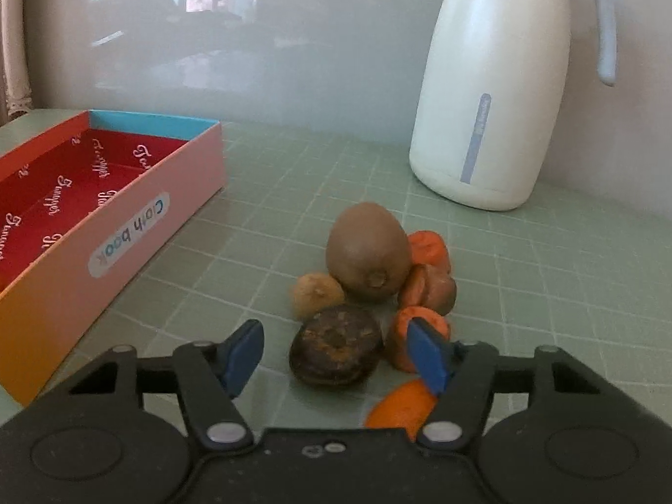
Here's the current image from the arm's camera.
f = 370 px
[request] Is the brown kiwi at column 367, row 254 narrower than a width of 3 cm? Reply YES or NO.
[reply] NO
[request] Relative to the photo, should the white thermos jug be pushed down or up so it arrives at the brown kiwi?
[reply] down
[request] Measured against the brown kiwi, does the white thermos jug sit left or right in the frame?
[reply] right
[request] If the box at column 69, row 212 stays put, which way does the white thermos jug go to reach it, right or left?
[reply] left
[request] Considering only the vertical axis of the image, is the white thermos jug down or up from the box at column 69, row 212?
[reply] up
